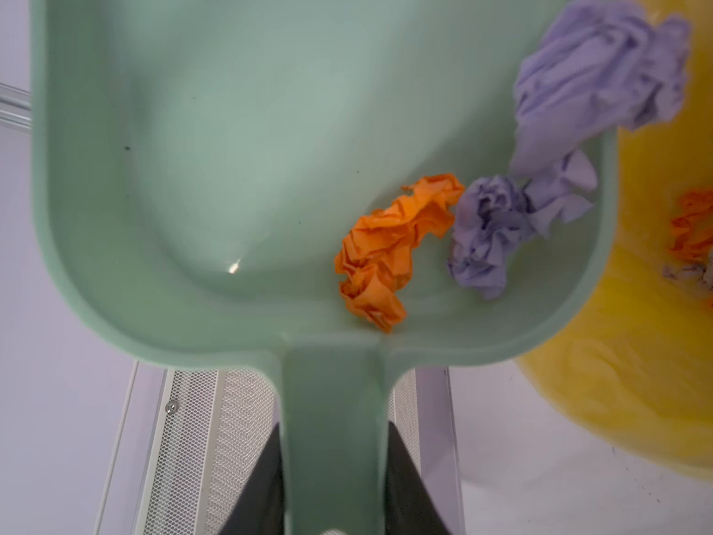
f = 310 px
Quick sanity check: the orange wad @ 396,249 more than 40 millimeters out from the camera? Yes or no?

Yes

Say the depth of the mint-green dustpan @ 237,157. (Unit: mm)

Approx. 92 millimeters

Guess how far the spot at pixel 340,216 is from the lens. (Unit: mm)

Approx. 98 millimeters

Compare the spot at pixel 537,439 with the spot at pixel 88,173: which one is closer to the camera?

The spot at pixel 88,173

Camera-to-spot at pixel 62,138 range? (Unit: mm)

Approx. 70 millimeters

